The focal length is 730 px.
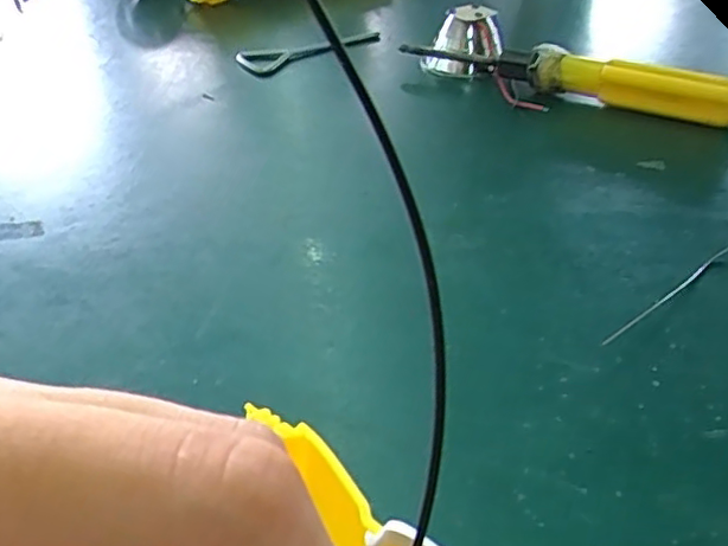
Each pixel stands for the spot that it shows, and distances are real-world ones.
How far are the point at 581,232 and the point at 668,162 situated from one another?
0.06m

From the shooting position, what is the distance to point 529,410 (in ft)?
0.56

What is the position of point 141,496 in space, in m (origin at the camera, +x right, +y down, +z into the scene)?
(-0.020, 0.021, 0.067)

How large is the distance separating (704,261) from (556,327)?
58 millimetres

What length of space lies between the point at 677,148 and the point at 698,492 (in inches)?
6.41

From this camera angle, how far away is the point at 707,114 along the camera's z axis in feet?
0.94

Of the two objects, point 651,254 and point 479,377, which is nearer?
point 479,377

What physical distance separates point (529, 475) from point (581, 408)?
2.5 cm

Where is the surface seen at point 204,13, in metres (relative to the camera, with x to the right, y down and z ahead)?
(-0.100, -0.163, 0.458)

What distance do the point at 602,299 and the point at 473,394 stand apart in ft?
0.17

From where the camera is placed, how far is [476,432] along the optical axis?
0.552 feet

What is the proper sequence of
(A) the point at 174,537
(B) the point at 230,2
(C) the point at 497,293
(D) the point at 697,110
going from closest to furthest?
1. (A) the point at 174,537
2. (C) the point at 497,293
3. (D) the point at 697,110
4. (B) the point at 230,2

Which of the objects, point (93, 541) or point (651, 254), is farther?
point (651, 254)

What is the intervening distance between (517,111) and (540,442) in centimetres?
18.0

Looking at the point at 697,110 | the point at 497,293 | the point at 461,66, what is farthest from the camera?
the point at 461,66

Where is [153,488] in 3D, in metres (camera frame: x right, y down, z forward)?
(-0.019, 0.020, 0.067)

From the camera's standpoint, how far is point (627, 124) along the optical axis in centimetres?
29.7

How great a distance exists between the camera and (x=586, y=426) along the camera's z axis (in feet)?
0.55

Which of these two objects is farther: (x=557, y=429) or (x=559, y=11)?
(x=559, y=11)

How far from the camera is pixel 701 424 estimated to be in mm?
165

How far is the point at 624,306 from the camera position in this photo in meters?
0.20

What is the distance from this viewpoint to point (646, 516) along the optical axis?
147 mm

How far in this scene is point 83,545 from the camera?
0.221 ft
